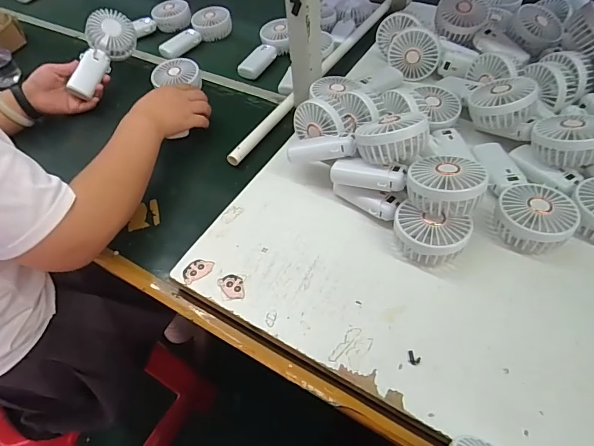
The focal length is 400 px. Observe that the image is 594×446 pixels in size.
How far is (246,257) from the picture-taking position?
50.4 centimetres

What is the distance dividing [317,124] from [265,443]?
885 millimetres

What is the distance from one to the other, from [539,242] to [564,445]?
21.7 cm

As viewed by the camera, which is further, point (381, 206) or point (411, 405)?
point (381, 206)

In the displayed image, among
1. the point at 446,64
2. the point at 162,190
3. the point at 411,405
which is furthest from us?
the point at 446,64

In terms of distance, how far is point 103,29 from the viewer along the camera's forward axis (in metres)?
0.767

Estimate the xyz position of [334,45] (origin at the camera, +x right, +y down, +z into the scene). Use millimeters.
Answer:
(79, -369, 838)

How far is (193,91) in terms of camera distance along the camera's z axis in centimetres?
66.8

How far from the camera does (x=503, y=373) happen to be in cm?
40.6

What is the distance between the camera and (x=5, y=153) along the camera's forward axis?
1.391ft

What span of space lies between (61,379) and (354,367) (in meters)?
0.474

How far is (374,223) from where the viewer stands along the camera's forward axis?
0.536m

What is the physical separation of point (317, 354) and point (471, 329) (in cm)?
17.0

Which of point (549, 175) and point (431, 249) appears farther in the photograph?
point (549, 175)

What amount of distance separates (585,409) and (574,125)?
34.0 centimetres

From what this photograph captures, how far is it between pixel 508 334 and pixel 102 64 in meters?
0.805

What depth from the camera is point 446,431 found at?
371 millimetres

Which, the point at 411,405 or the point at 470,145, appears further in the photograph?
the point at 470,145

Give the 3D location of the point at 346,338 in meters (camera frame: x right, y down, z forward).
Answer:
(0.053, 0.124, 0.433)

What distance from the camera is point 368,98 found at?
56.0cm

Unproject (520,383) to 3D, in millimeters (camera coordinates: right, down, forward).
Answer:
(224, 161, 402)

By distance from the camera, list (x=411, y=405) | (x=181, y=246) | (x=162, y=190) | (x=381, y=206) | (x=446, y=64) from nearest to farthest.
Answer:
(x=411, y=405) < (x=381, y=206) < (x=181, y=246) < (x=162, y=190) < (x=446, y=64)

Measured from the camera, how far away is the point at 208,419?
3.635 ft
